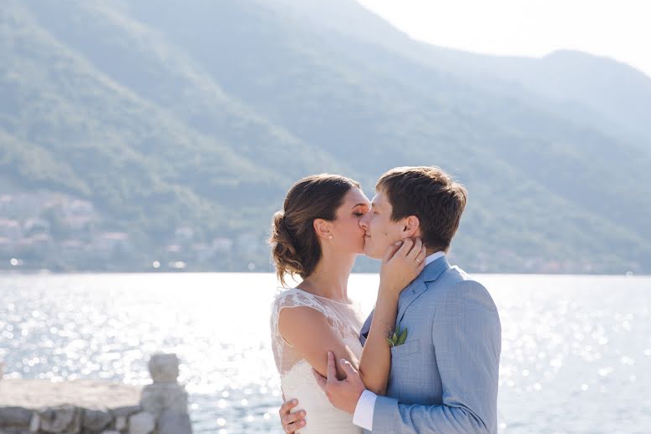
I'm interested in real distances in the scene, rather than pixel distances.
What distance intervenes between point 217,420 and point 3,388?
942 centimetres

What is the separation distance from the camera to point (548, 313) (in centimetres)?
7336

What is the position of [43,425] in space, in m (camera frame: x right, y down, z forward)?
(-3.23, 2.39, 10.20)

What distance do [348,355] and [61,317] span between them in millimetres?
56647

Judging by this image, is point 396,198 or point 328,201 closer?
point 396,198

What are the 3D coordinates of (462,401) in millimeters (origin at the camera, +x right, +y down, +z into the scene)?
(411, 555, 2654)

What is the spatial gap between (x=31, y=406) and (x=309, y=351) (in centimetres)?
798

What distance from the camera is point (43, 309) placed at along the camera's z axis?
207 ft

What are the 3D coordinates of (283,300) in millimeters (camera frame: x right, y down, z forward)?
(-158, 318, 3360)

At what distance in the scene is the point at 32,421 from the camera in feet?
33.3

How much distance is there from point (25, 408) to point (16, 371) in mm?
21882

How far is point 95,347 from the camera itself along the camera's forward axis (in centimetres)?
3981

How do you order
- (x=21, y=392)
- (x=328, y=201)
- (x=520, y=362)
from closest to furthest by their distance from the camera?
(x=328, y=201)
(x=21, y=392)
(x=520, y=362)

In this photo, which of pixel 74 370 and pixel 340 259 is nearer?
pixel 340 259

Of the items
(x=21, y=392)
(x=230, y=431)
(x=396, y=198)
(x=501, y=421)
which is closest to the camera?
(x=396, y=198)

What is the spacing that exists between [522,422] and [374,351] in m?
21.5

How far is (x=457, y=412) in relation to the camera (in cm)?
265

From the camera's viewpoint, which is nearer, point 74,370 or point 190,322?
point 74,370

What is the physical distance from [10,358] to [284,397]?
33889 mm

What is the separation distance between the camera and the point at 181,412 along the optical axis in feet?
35.3

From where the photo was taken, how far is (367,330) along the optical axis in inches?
128

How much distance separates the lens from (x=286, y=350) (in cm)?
342

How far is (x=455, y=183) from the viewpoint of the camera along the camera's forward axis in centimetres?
295
